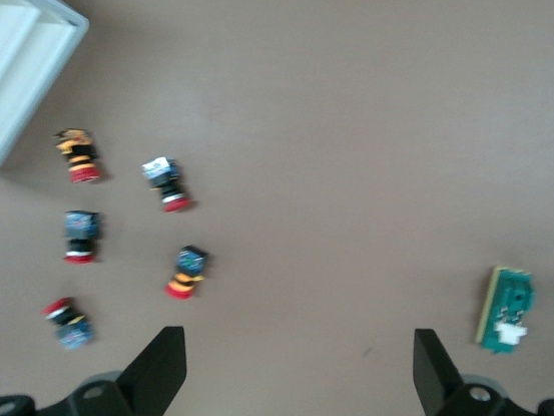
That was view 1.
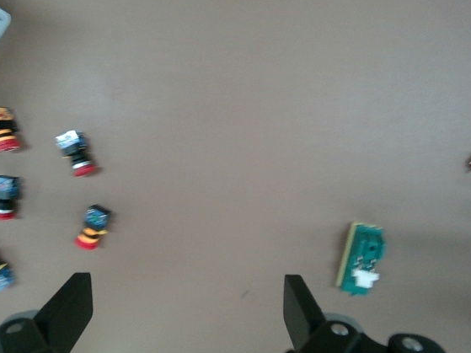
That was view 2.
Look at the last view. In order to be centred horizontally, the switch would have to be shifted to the left.
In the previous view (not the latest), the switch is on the right.
